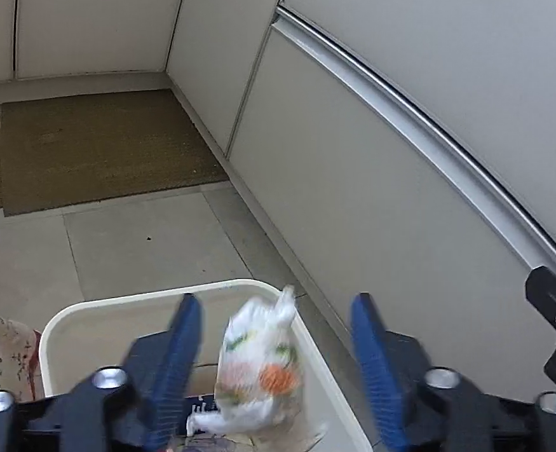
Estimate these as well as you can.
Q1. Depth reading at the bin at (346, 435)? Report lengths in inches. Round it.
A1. 11 inches

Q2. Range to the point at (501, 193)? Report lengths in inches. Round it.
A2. 14 inches

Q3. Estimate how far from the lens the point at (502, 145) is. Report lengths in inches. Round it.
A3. 13 inches

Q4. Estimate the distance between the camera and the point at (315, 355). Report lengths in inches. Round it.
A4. 13 inches

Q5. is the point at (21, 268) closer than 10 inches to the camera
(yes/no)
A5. no

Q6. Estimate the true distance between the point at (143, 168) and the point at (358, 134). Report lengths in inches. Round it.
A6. 20 inches

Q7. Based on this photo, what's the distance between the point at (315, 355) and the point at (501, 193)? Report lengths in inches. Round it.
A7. 9 inches

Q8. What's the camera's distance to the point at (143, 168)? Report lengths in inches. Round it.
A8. 32 inches

